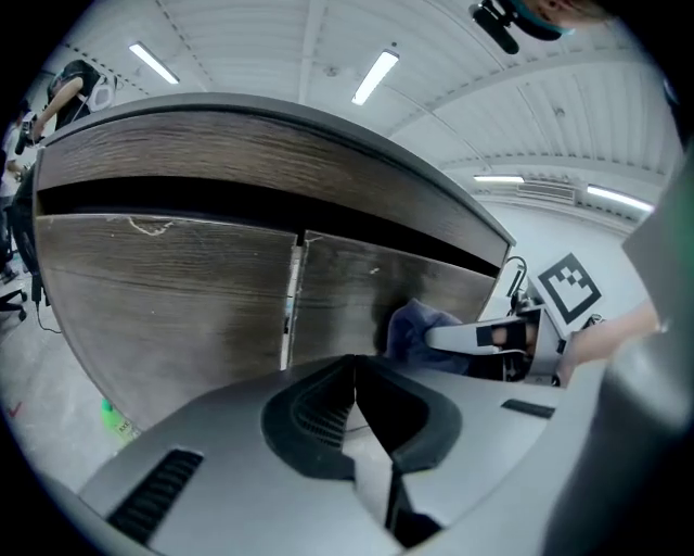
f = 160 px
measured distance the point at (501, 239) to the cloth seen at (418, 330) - 9.4 inches
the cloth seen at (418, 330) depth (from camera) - 7.0 inches
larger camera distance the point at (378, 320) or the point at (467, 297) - The point at (467, 297)
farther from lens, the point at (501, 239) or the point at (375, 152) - The point at (501, 239)
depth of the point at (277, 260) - 4.9 inches
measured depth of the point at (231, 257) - 4.3 inches
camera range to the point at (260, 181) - 3.8 inches
